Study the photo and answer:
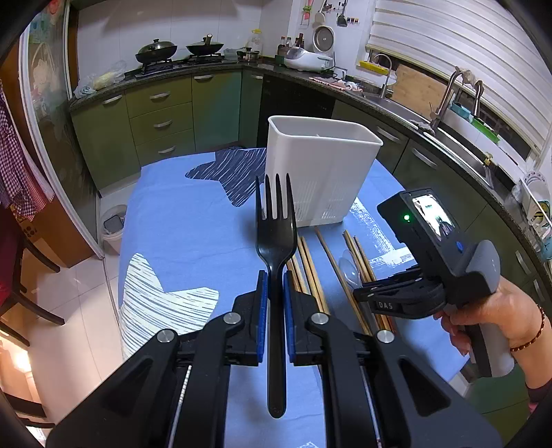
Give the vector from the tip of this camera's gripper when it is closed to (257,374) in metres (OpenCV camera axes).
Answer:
(-0.018, 0.126, 0.057)

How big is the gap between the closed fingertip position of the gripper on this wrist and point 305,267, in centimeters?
16.1

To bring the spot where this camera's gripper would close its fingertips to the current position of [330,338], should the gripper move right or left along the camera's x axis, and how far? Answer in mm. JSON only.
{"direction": "right", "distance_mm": 20}

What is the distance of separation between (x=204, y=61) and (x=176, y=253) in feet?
5.284

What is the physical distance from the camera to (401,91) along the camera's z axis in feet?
3.053

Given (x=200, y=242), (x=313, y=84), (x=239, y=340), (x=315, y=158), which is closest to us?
(x=239, y=340)

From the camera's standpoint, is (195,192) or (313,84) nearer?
(195,192)

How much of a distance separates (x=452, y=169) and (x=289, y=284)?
818 mm

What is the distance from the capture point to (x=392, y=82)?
38.25 inches

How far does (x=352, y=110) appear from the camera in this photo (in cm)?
81.1

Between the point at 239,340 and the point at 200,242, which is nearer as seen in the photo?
the point at 239,340

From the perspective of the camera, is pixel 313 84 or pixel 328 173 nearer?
pixel 328 173

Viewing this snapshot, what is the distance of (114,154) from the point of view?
1123mm

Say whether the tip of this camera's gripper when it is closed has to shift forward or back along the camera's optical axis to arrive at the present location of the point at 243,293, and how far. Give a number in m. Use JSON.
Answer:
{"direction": "forward", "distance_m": 0.122}

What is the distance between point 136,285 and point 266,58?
2.144 metres

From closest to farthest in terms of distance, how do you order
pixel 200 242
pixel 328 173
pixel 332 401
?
pixel 332 401
pixel 328 173
pixel 200 242

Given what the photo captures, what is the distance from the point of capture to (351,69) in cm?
113.5

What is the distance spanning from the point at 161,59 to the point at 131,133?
58.8cm

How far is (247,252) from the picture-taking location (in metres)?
0.293

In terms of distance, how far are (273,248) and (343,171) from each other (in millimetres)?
172

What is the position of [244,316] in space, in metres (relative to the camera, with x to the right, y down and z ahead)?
(-0.013, 0.039, 0.084)

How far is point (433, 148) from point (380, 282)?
681 mm

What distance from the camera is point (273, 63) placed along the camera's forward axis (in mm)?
1385

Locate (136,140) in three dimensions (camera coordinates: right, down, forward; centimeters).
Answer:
(-97.1, -60.0, 117.5)

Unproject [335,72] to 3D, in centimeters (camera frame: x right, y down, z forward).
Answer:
(43.3, -108.8, 117.0)

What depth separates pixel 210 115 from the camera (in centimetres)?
142.5

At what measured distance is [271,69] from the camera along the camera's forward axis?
3.538 ft
